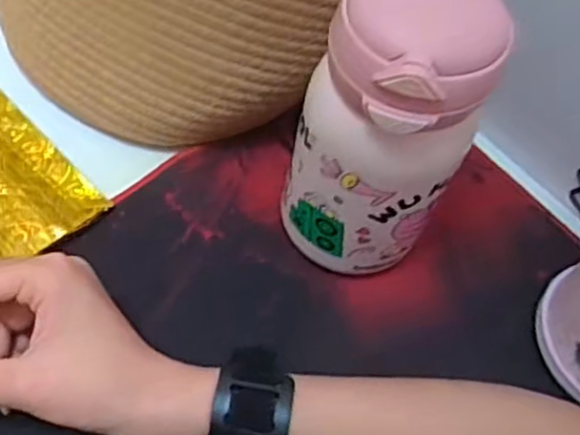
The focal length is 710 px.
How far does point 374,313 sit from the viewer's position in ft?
1.392

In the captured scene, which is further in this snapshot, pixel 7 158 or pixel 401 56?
pixel 7 158

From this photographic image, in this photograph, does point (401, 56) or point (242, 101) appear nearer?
point (401, 56)

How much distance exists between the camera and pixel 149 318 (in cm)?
40.7

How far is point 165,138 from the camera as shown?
45.1 cm

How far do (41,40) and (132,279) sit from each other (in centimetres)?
16.5

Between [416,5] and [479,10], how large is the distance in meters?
0.026

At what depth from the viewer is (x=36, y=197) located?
416 mm

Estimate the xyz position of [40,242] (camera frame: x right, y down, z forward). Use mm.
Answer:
(-143, 14, 398)

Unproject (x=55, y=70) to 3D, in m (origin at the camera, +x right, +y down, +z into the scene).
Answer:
(-0.152, -0.096, 0.447)

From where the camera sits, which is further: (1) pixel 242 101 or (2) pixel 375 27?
(1) pixel 242 101

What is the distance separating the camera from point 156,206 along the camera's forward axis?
436mm

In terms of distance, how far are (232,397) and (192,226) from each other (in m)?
0.136

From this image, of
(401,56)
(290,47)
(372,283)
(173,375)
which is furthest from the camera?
(372,283)

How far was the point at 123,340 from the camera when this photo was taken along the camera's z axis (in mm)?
332

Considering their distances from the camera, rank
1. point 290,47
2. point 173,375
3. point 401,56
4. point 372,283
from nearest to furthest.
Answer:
point 401,56 < point 173,375 < point 290,47 < point 372,283

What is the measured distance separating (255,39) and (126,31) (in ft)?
0.258

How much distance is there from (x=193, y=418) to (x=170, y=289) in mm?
109

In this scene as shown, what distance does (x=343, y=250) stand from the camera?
40.2 cm

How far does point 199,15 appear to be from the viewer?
1.245 feet

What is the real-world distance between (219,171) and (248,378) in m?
0.160

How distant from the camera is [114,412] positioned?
0.317 m

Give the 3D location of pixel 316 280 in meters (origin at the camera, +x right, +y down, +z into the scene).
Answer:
(0.015, 0.037, 0.426)
